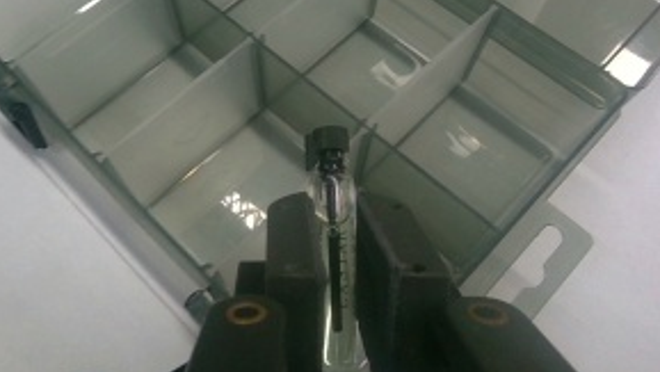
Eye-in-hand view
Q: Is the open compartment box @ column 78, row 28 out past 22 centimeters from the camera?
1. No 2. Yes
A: 1. No
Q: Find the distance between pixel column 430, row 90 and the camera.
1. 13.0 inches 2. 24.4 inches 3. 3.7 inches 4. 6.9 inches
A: 4. 6.9 inches
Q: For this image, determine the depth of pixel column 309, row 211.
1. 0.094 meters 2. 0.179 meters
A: 1. 0.094 meters
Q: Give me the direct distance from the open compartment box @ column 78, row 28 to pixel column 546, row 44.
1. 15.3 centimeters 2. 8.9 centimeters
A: 1. 15.3 centimeters
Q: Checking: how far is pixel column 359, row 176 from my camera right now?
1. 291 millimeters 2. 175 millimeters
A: 2. 175 millimeters
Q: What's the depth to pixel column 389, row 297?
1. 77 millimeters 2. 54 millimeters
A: 1. 77 millimeters
